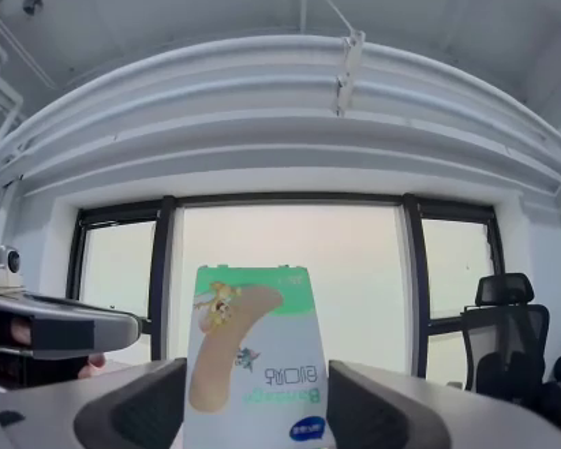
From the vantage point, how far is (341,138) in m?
1.212

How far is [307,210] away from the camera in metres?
1.439

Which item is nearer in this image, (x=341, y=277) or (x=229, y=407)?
(x=229, y=407)

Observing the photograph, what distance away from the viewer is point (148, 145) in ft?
3.829

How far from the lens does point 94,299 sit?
3.838ft

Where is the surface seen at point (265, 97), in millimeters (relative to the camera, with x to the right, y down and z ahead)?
(-59, -607, 932)

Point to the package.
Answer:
(255,373)

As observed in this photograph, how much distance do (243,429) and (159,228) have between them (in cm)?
147.0

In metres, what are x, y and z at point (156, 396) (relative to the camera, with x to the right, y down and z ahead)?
(-0.045, 0.061, 0.050)

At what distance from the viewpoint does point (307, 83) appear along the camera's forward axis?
902 millimetres

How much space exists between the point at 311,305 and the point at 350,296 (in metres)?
1.296

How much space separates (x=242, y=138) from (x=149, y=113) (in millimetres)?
528

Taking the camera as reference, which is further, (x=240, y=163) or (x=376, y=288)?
(x=376, y=288)

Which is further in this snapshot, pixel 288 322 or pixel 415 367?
pixel 415 367

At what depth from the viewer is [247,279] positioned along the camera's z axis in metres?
0.108

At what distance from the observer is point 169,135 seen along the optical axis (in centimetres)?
113.5

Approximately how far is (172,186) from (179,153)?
21.5 centimetres

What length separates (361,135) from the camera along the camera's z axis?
121.4 cm
